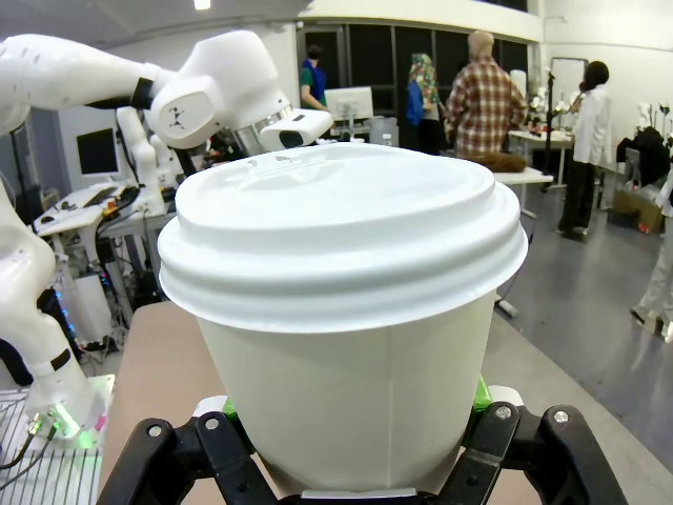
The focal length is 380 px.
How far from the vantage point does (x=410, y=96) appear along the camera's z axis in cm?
430.7

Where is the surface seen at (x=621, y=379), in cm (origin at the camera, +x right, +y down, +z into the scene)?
(157.4, 65.0, 161.7)

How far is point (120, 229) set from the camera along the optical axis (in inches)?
74.61

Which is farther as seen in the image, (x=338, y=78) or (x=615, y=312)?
(x=338, y=78)

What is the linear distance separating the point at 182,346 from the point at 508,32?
7.72 meters

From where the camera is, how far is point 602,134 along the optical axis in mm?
2801

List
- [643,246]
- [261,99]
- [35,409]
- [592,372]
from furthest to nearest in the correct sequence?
[643,246]
[592,372]
[35,409]
[261,99]

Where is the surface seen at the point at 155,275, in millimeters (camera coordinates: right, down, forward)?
(-1198, 92, 2341)

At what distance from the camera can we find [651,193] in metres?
3.20

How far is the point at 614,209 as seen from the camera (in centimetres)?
378.1

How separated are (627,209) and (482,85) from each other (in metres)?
3.02

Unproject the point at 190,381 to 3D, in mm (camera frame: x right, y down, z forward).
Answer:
(-253, 209, 612)

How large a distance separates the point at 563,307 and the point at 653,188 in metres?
2.48

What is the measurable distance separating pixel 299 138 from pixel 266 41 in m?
6.17

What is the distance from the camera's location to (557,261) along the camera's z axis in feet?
9.44

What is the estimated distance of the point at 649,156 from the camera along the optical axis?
3.04 metres

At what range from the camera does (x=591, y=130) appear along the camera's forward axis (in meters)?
2.76

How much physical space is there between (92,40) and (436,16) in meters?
5.69

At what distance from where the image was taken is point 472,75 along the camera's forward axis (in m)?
2.11

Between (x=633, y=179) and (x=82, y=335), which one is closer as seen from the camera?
(x=82, y=335)

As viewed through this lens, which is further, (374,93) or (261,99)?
(374,93)

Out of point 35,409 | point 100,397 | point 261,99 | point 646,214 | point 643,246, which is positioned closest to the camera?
point 261,99

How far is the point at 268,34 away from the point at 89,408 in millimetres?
6247
